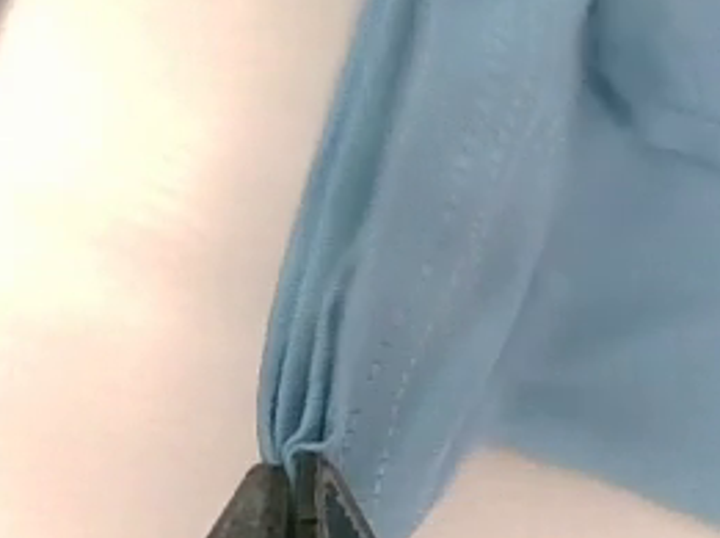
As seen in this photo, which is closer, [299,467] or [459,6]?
[299,467]

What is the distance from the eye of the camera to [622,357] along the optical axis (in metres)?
0.271

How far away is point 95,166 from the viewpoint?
24.6cm

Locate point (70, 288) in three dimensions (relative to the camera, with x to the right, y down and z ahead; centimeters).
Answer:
(-6.6, 0.4, 24.4)

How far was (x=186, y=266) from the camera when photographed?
251 mm

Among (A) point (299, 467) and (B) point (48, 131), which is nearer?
(A) point (299, 467)

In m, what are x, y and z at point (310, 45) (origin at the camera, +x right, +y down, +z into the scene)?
(-0.012, -0.052, 0.259)

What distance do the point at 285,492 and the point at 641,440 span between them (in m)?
0.165

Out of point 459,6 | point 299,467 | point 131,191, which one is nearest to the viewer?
point 299,467

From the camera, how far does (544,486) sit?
10.68 inches

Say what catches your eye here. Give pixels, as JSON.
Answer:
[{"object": "cloth", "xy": [434, 227]}]

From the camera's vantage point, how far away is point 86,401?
244mm

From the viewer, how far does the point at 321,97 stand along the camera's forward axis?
0.259m

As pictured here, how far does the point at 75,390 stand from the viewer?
0.244 meters

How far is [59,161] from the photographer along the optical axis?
24.4cm

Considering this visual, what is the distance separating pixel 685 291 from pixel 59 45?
0.163m

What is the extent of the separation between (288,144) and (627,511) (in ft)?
0.417

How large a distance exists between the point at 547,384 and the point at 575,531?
0.131 ft
